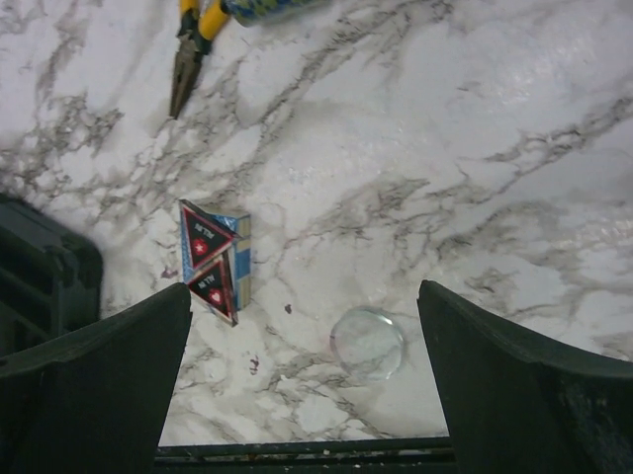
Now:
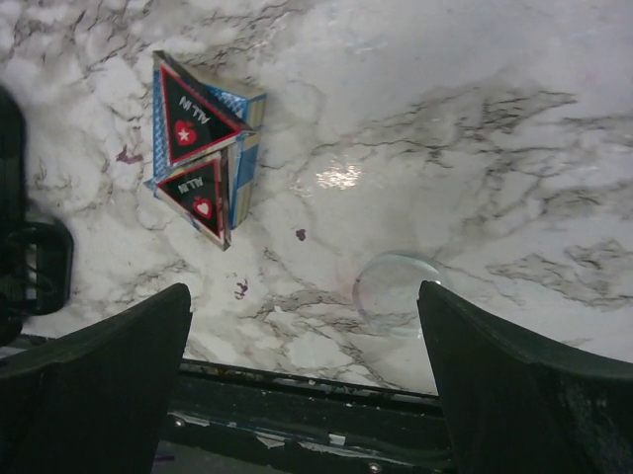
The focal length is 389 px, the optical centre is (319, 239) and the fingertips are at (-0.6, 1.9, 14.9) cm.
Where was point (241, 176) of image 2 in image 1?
[240, 270]
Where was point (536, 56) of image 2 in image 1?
[398, 161]
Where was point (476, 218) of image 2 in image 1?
[399, 271]
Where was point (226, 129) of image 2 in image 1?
[224, 238]
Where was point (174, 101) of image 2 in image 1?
[192, 227]
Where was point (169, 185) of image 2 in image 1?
[193, 284]
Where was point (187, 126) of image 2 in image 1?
[201, 242]
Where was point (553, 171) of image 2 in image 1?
[434, 228]
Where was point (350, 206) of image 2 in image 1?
[316, 280]
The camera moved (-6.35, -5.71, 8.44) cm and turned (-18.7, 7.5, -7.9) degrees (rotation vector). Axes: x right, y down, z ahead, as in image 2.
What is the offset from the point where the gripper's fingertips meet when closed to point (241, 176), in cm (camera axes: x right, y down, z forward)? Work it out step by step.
In image 1: (240, 270)
Lens distortion: small
Without the rotation = (240, 270) rotated by (18.7, -7.5, 7.9) degrees = (187, 124)
Shift in x = 187 - 241 = -54 px
Pixels from centre = 187 - 319 = -132 px
Depth = (focal length × move right - pixels from centre × move ahead) / shift = (389 × (-6.35) - (-132) × 8.44) / (-54) = (-2470.15 - (-1114.08)) / (-54) = -1356.07 / (-54) = 25.1 cm
Right of the camera = (x - centre x) × depth / focal length = (241 - 319) × 25.1 / 389 = -5.0 cm
Down from the camera = (y - centre y) × depth / focal length = (176 - 239) × 25.1 / 389 = -4.1 cm
Offset = (right, down, depth) - fingertips = (-5.0, -4.1, 25.1) - (-0.6, 1.9, 14.9) = (-4.4, -6.0, 10.2) cm
Would closing now pinch that exact spot? no
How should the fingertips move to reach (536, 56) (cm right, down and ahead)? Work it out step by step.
In image 1: (398, 161)
Lens distortion: small
Without the rotation = (398, 161) rotated by (18.7, -7.5, 7.9) degrees = (373, 28)
Shift in x = 373 - 536 = -163 px
Pixels from centre = 373 - 319 = 54 px
Depth = (focal length × move right - pixels from centre × move ahead) / shift = (389 × (-6.35) - 54 × 8.44) / (-163) = (-2470.15 - 455.76) / (-163) = -2925.91 / (-163) = 18.0 cm
Right of the camera ≈ 10.2 cm
Down from the camera ≈ -8.6 cm
Offset = (right, down, depth) - fingertips = (10.2, -8.6, 18.0) - (-0.6, 1.9, 14.9) = (10.8, -10.5, 3.1) cm
Would closing now pinch that exact spot? no
